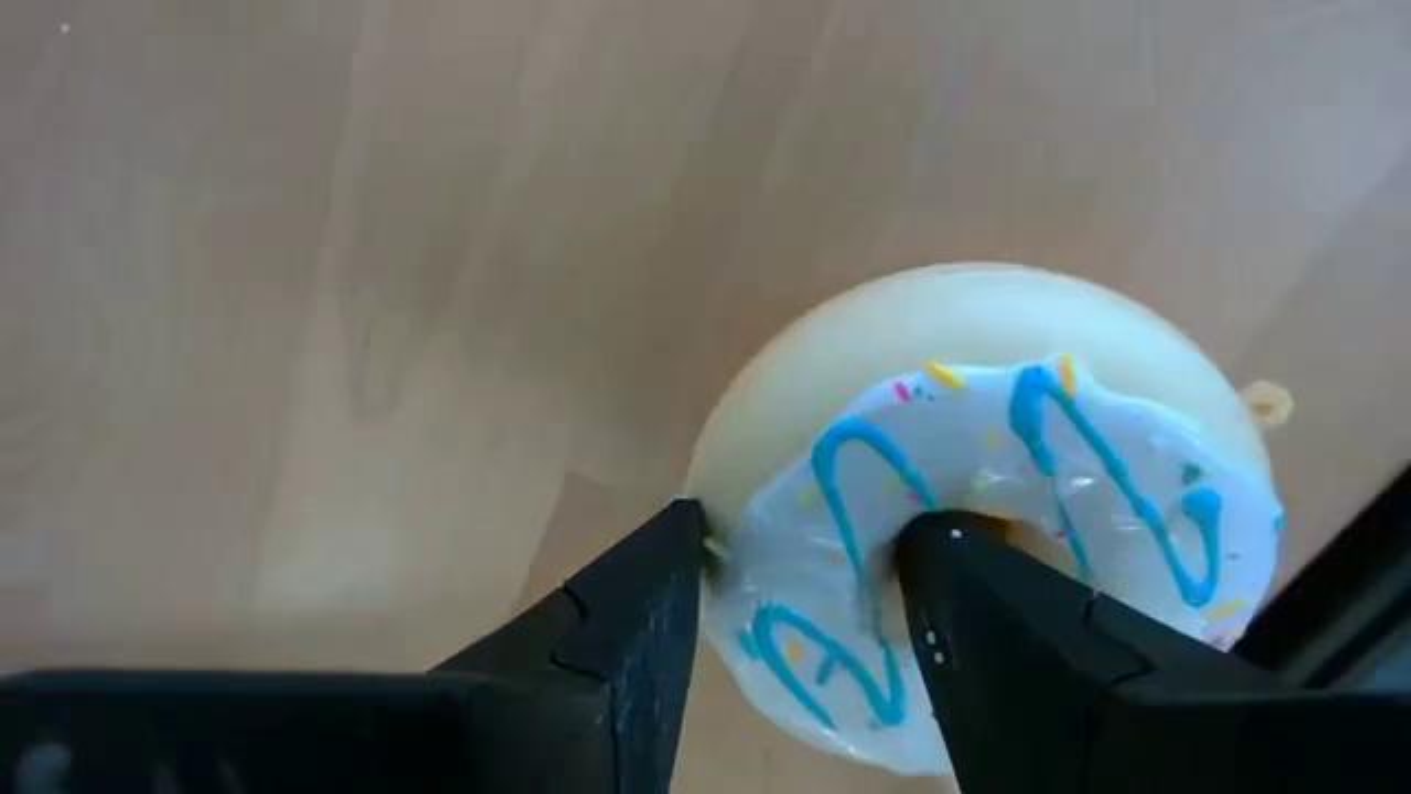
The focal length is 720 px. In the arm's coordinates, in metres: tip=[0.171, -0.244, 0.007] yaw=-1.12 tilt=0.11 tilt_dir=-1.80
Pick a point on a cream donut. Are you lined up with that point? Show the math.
Cream donut: at (995, 508)
Going straight down, the gripper lands at: (778, 527)
Gap right in the image ~ 0.025 m
Gap up in the image ~ 0.011 m
Image right, in the arm's axes = (cos(yaw), sin(yaw)) = (cos(-1.12), sin(-1.12)) = (0.436, -0.900)
Image up, in the arm's axes = (-sin(yaw), cos(yaw)) = (0.900, 0.436)
Move = gap right * image right + gap up * image up = 0.025 * (0.436, -0.900) + 0.011 * (0.900, 0.436) = (0.021, -0.018) m
Target = tip + move = (0.171, -0.244) + (0.021, -0.018) = (0.192, -0.262) m
Distance to move = sqrt(0.021**2 + (-0.018)**2) = 0.028 m
Lined up (within 0.02 m)? 0.028 >= 0.02, so no
